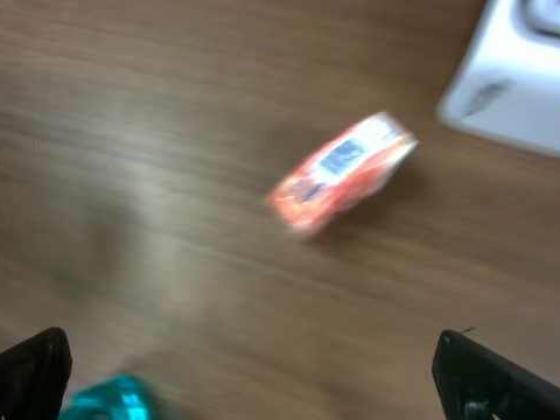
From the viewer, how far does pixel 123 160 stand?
26.1 centimetres

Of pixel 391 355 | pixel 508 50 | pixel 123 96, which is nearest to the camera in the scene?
pixel 508 50

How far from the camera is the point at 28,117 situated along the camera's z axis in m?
0.27

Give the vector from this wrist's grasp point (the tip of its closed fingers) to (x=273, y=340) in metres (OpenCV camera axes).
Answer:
(0.003, 0.045, 0.137)

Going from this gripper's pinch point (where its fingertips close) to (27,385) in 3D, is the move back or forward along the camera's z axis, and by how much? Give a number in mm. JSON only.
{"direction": "back", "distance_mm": 20}

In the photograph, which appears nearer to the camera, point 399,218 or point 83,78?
point 399,218

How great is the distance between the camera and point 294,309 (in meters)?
0.23

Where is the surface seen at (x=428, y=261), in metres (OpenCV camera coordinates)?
(0.089, 0.031, 0.234)

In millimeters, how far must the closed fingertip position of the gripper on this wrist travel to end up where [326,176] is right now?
113

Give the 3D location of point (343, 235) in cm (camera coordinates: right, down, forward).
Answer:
(3.9, 1.6, 24.1)

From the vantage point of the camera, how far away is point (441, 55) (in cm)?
25.8

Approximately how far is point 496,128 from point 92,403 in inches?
10.27

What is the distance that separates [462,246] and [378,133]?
0.306 ft

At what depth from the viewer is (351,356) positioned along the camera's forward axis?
227mm

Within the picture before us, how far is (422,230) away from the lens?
0.24 metres

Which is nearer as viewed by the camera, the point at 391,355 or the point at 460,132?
the point at 391,355

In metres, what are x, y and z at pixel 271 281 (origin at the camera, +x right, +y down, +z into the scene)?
(-0.006, 0.045, 0.238)

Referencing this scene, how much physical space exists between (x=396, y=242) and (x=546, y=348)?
0.10 metres

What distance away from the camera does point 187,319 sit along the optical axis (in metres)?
0.24

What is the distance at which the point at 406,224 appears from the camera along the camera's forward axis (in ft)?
0.78

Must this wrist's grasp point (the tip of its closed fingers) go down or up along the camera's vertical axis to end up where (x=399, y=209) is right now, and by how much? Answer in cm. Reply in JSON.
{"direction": "up", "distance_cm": 3.5}

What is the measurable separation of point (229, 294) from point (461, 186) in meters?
0.16

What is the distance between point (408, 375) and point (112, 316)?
187mm

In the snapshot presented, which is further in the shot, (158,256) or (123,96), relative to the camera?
(123,96)

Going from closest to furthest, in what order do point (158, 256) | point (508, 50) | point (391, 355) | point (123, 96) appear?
point (508, 50)
point (391, 355)
point (158, 256)
point (123, 96)

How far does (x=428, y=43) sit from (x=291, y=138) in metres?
0.11

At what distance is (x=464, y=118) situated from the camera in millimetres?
233
